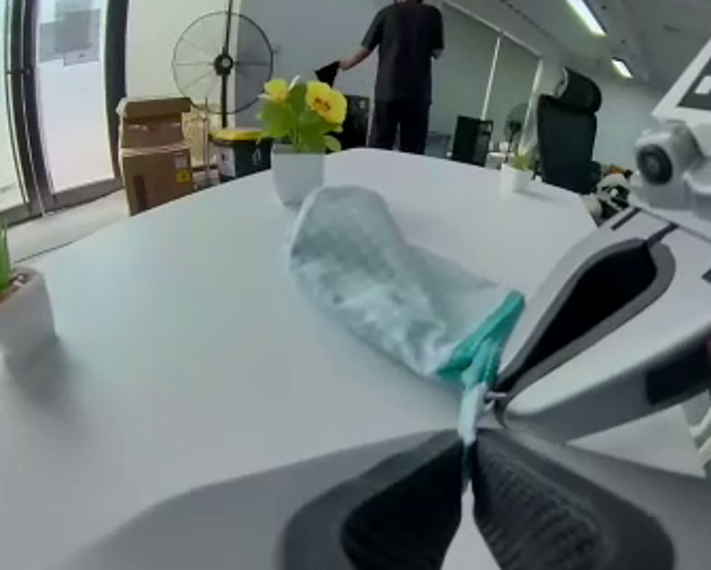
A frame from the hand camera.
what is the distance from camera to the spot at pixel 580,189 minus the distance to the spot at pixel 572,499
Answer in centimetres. My estimate is 111.0 cm.
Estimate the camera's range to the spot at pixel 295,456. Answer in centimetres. Close to 14.9 cm.
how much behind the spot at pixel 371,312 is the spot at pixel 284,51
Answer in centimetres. The spot at pixel 284,51 is farther by 238.0 cm.
